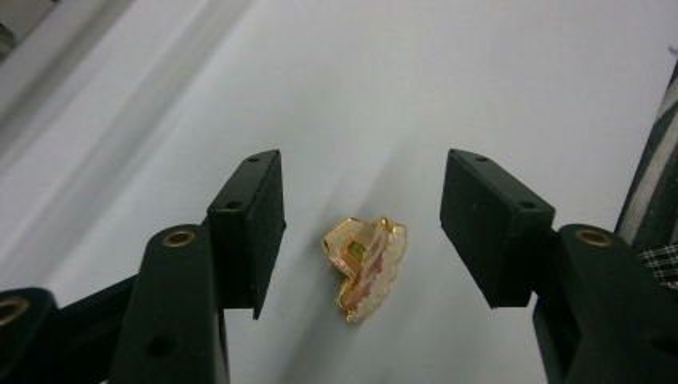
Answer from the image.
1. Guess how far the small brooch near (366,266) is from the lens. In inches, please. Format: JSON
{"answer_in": 4.7}
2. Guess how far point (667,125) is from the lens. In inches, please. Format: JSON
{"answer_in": 7.4}
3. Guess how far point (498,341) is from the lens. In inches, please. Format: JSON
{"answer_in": 4.9}
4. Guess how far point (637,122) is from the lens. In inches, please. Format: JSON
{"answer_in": 6.2}
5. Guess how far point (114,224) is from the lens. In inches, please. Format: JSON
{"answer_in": 4.9}
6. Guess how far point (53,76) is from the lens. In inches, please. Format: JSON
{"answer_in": 5.5}
